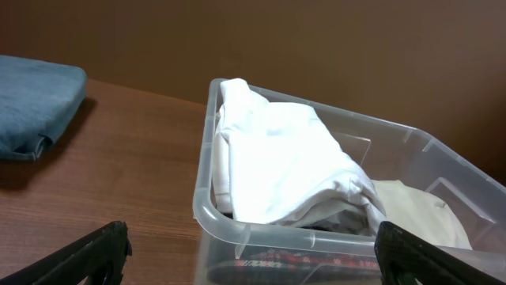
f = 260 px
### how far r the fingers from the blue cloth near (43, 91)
42.7cm

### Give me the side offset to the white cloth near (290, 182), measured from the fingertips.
right 3.2cm

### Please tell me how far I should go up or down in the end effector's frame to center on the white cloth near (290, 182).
down 5.5cm

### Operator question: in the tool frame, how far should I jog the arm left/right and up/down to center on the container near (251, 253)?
left 0.1cm; down 6.4cm

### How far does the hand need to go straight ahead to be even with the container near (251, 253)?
4.6cm

